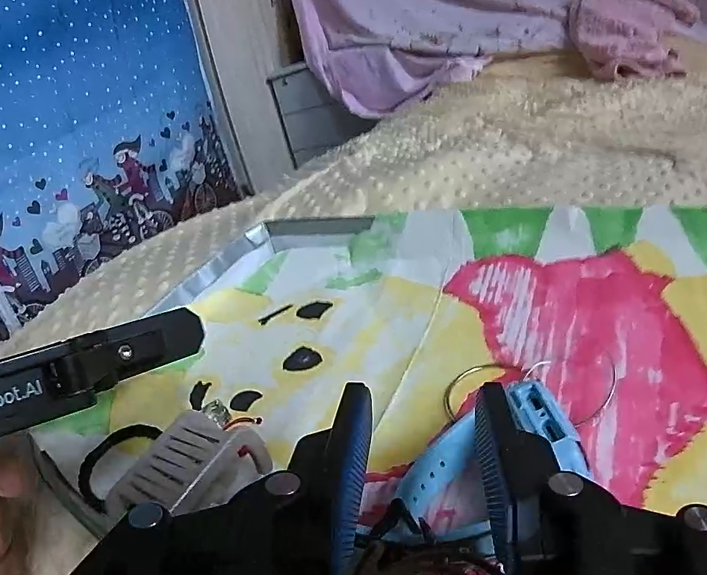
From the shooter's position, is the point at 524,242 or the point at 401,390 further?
the point at 524,242

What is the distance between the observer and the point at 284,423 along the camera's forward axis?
0.210m

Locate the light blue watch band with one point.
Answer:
(534, 411)

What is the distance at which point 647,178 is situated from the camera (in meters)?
0.343

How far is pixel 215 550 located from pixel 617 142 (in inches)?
21.77

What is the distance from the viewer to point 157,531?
67mm

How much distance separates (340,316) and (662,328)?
181mm

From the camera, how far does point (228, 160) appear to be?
1.266m

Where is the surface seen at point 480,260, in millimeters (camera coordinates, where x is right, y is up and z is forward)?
(76, 16, 270)

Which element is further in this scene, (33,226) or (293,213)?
(33,226)

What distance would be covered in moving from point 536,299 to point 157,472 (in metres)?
0.201

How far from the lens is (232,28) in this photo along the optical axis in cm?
120.7

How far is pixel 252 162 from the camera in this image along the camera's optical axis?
135.5 cm

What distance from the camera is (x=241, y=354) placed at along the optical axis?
268 millimetres

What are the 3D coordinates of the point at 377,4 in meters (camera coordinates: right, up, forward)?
(0.047, 0.852, 1.201)

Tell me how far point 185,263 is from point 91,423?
0.185 m

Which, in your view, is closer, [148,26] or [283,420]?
[283,420]

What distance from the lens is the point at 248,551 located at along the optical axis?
0.064 meters
